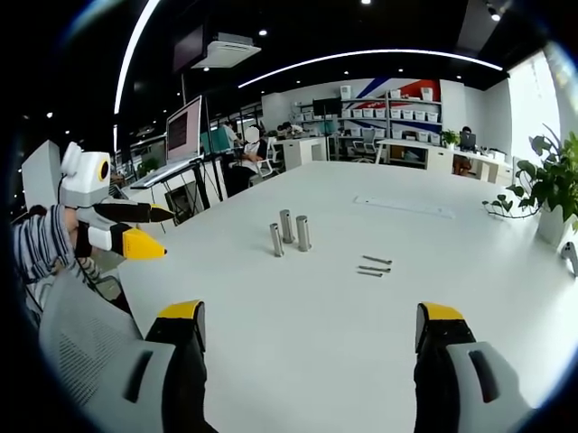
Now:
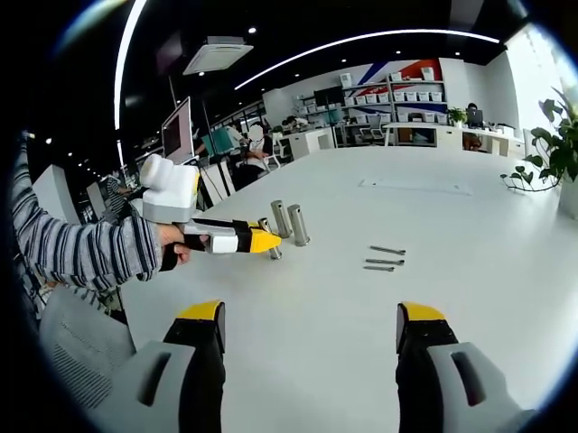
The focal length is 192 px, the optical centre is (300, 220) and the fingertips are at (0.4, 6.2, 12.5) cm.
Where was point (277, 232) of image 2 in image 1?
[282, 237]
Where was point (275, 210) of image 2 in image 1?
[283, 218]
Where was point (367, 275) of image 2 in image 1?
[360, 279]
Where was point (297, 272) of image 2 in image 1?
[301, 273]
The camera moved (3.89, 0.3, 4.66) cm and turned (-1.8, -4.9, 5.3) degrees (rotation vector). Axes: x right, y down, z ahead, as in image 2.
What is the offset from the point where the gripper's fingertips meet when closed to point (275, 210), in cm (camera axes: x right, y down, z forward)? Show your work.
Same point in image 1: (283, 218)
Lens distortion: small
Without the rotation = (283, 218) rotated by (1.8, 4.9, -5.3) degrees = (299, 213)
Disparity in x = 299 - 275 = 24 px
Pixels from centre = 299 - 300 = -1 px
Depth = (focal length * move right - pixels from centre * move ahead) / disparity = (192 * 3.89 - (-1) * 4.66) / 24 = (746.88 - (-4.66)) / 24 = 751.54 / 24 = 31.3 cm
Right of the camera = (x - centre x) * depth / focal length = (275 - 300) * 31.3 / 192 = -4.1 cm
Down from the camera = (y - centre y) * depth / focal length = (210 - 220) * 31.3 / 192 = -1.6 cm
Offset = (right, down, depth) - fingertips = (-4.1, -1.6, 31.3) - (0.4, 6.2, 12.5) = (-4.5, -7.8, 18.8) cm
Between the fingers? no
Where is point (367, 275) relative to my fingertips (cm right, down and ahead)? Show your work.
Same point in image 1: (360, 279)
Lens distortion: small
Without the rotation = (360, 279) rotated by (1.8, 4.9, -5.3) degrees = (383, 268)
Disparity in x = 383 - 367 = 16 px
Pixels from centre = 383 - 300 = 83 px
Depth = (focal length * move right - pixels from centre * move ahead) / disparity = (192 * 3.89 - 83 * 4.66) / 16 = (746.88 - 386.78) / 16 = 360.1 / 16 = 22.5 cm
Right of the camera ~ 8.4 cm
Down from the camera ~ 6.9 cm
Offset = (right, down, depth) - fingertips = (8.4, 6.9, 22.5) - (0.4, 6.2, 12.5) = (8.0, 0.7, 10.0) cm
Between the fingers? no
